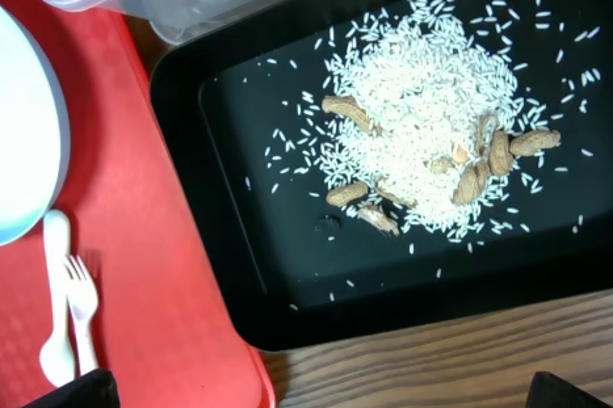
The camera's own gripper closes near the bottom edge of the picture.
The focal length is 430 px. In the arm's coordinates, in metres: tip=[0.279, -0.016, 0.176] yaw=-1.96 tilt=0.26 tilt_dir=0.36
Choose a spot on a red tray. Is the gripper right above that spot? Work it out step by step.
Red tray: pixel (196, 388)
Spot straight below the gripper: (373, 224)
Offset right in the picture: about -0.133 m
Offset up in the picture: about -0.139 m
Picture right, in the arm's axes = (cos(yaw), sin(yaw)) = (cos(-1.96), sin(-1.96)) = (-0.379, -0.925)
Picture up, in the arm's axes = (-sin(yaw), cos(yaw)) = (0.925, -0.379)
Move = offset right * picture right + offset up * picture up = -0.133 * (-0.379, -0.925) + (-0.139) * (0.925, -0.379) = (-0.078, 0.176) m
Target = tip + move = (0.279, -0.016) + (-0.078, 0.176) = (0.201, 0.160) m
Distance to move = sqrt((-0.078)^2 + 0.176^2) = 0.193 m
Lined up (within 0.02 m)? 0.193 >= 0.02, so no
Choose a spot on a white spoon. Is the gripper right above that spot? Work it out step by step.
White spoon: pixel (55, 353)
Spot straight below the gripper: (373, 224)
Offset right in the picture: about -0.251 m
Offset up in the picture: about -0.118 m
Picture right, in the arm's axes = (cos(yaw), sin(yaw)) = (cos(-1.96), sin(-1.96)) = (-0.379, -0.925)
Picture up, in the arm's axes = (-sin(yaw), cos(yaw)) = (0.925, -0.379)
Move = offset right * picture right + offset up * picture up = -0.251 * (-0.379, -0.925) + (-0.118) * (0.925, -0.379) = (-0.014, 0.277) m
Target = tip + move = (0.279, -0.016) + (-0.014, 0.277) = (0.265, 0.261) m
Distance to move = sqrt((-0.014)^2 + 0.277^2) = 0.277 m
Lined up (within 0.02 m)? 0.277 >= 0.02, so no
